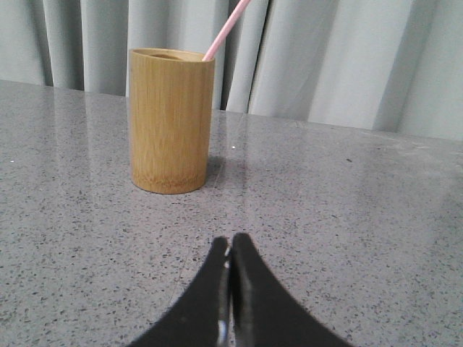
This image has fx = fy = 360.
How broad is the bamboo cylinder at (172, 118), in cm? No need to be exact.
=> 8 cm
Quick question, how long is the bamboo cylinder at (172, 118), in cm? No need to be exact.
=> 15 cm
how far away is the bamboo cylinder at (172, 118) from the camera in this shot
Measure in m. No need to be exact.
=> 0.31 m
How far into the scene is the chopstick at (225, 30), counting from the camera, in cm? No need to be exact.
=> 33 cm
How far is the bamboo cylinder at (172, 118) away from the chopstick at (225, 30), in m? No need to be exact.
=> 0.10 m
